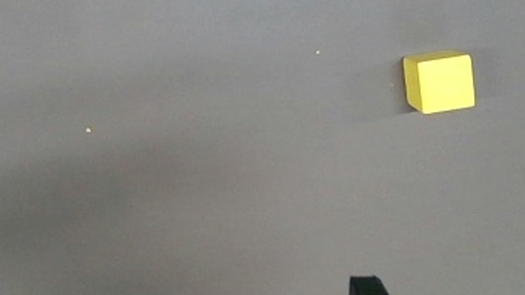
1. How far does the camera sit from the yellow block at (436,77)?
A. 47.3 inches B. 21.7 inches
B
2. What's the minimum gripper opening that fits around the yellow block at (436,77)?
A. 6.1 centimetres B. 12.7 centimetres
A
